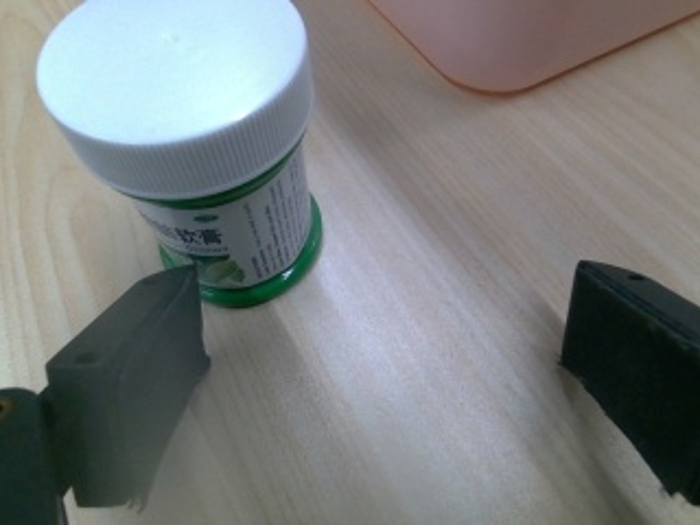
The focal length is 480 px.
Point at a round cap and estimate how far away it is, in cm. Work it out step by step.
Location: (176, 77)
Opposite edges: (42, 99), (311, 99)
Apparent size = 311 - 42 = 269 px
Physical size ≈ 3.8 cm
Distance = focal length × physical size / apparent size = 480 × 3.8 / 269 = 6.8 cm
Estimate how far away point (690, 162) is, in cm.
12.7
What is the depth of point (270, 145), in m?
0.070
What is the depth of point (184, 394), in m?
0.091
